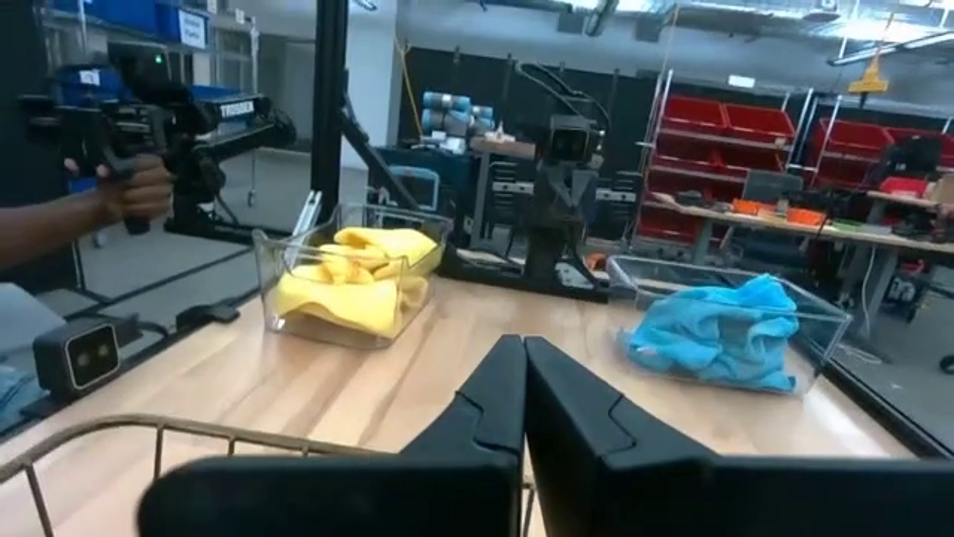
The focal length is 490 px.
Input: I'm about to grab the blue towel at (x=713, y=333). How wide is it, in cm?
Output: 10.9 centimetres
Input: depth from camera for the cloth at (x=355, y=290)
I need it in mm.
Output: 520 millimetres
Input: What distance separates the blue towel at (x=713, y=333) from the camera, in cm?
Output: 53.0 centimetres
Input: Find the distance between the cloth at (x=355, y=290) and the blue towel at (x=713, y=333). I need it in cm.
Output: 39.3 centimetres
